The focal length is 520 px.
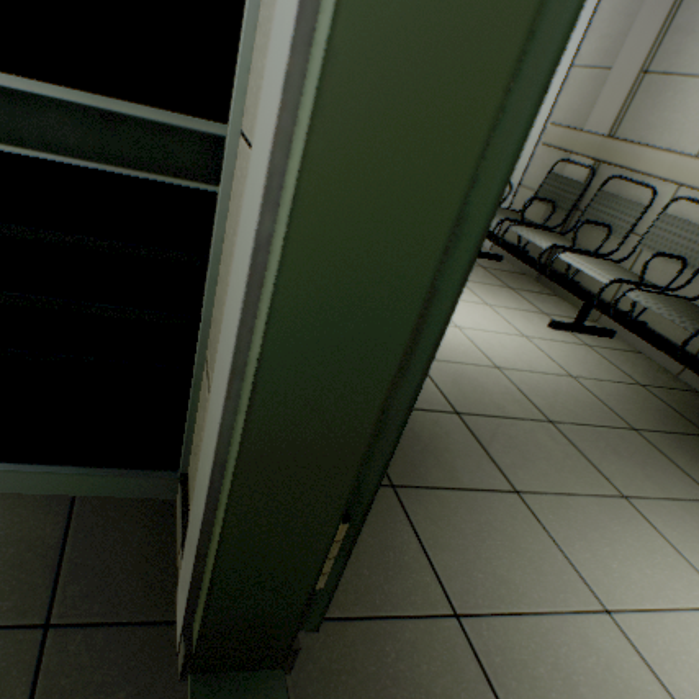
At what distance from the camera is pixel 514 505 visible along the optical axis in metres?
1.88

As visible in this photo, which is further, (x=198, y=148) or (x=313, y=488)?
(x=198, y=148)

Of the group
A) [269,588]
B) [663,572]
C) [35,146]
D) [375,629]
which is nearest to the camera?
[269,588]

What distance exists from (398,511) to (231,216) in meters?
1.07

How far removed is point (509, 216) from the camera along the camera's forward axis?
4.75 m

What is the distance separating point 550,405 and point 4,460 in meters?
2.40

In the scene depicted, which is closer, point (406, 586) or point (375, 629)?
point (375, 629)

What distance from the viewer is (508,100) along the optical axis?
70 cm

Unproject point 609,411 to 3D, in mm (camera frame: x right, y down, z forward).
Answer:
(1318, 343, 2862)

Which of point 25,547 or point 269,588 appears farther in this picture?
point 25,547

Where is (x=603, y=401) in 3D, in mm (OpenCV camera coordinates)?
(1326, 302, 2958)

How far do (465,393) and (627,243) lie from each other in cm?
244

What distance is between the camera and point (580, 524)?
74.3 inches

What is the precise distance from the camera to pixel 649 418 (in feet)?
9.61

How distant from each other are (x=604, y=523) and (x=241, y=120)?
1.79 m

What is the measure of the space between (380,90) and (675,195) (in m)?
4.10

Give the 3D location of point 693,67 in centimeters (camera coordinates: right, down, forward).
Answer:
(223, -182, 405)

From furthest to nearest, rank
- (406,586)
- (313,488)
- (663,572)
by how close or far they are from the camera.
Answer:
(663,572)
(406,586)
(313,488)

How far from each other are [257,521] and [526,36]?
0.70 meters

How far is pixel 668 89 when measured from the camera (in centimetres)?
420

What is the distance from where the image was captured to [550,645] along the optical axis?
1.36 m

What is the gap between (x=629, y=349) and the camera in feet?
12.9

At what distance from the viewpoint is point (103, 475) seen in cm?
131
